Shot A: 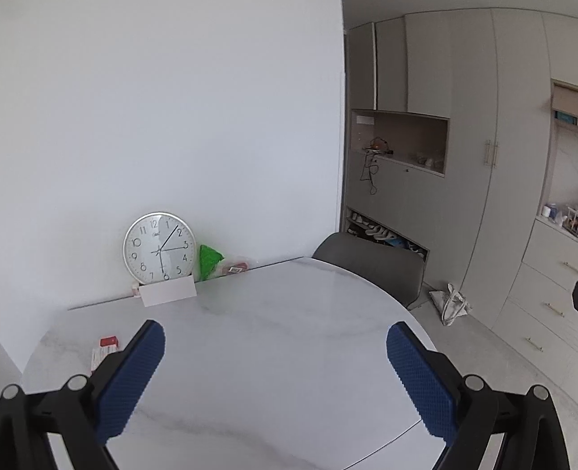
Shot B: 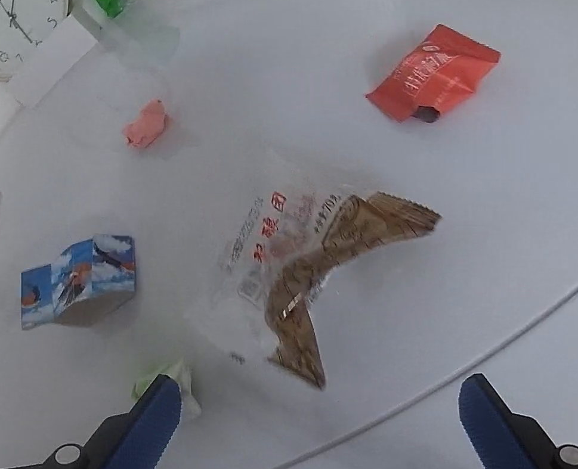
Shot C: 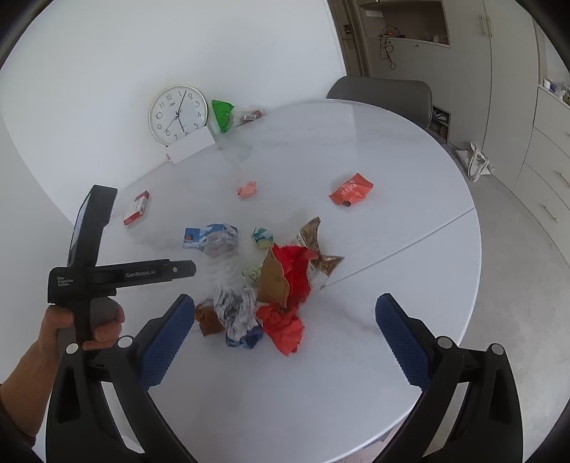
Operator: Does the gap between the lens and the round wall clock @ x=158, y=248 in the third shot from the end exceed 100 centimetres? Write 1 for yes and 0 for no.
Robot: 0
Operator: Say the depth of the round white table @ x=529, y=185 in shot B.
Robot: ~16.0 centimetres
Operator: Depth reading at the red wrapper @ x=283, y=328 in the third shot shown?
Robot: ~24.2 centimetres
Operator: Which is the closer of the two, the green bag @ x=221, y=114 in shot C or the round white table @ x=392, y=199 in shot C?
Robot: The round white table
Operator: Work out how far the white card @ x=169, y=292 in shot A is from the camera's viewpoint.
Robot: ~84.2 centimetres
